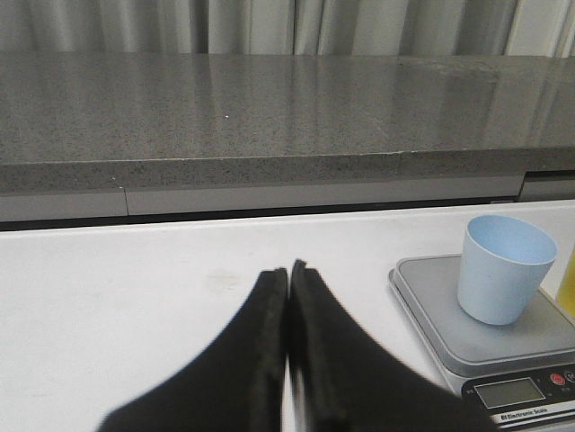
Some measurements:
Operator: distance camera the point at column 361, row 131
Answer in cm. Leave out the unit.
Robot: 67.1
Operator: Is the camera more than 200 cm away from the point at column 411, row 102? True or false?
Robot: false
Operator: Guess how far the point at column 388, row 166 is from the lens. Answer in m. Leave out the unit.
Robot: 0.618
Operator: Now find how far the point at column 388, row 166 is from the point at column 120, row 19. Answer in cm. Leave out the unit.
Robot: 77.9
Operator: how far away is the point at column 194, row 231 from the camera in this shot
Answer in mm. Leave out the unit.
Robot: 593
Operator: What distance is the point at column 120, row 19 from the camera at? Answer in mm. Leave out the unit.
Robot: 1045
